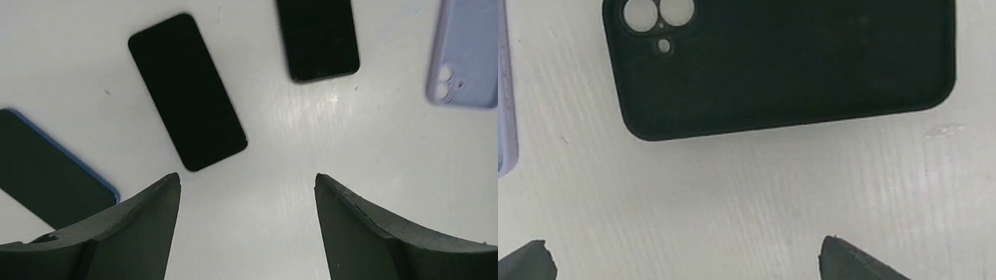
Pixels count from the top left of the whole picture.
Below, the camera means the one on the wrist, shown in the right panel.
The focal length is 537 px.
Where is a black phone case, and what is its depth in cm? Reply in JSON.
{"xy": [785, 29], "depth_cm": 24.0}
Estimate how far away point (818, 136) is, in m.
0.257
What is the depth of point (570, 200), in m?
0.292
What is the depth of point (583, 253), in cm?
30.0
